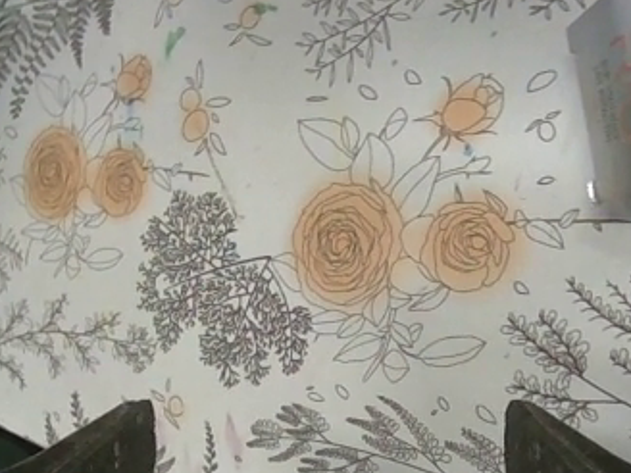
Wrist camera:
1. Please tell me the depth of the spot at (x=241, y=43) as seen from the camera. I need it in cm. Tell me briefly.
Roughly 27.1 cm.
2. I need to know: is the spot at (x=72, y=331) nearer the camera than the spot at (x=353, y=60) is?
No
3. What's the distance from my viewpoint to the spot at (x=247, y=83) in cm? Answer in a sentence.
The camera is 26.8 cm from the spot at (x=247, y=83).
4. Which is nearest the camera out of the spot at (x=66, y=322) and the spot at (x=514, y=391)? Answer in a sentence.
The spot at (x=514, y=391) is closer to the camera.
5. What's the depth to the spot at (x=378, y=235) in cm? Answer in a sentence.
I'd say 23.4 cm.
